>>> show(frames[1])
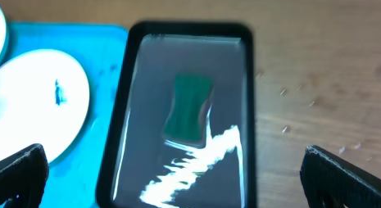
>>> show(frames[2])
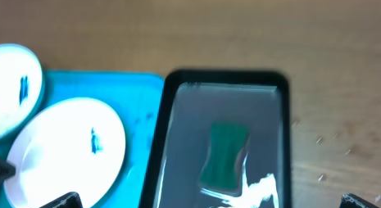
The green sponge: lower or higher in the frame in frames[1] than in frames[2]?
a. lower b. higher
b
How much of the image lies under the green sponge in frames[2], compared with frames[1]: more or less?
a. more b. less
b
